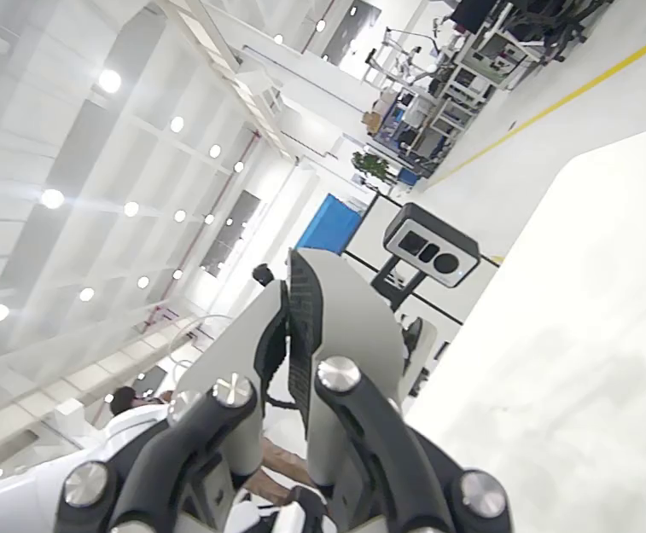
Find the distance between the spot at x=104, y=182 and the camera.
The estimated depth of the spot at x=104, y=182 from the camera is 4.31 metres.
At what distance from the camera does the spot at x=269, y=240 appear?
Measured from the camera, the spot at x=269, y=240 is 6.61 metres away.
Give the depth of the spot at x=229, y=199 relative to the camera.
Looking through the camera, the spot at x=229, y=199 is about 6.62 metres away.
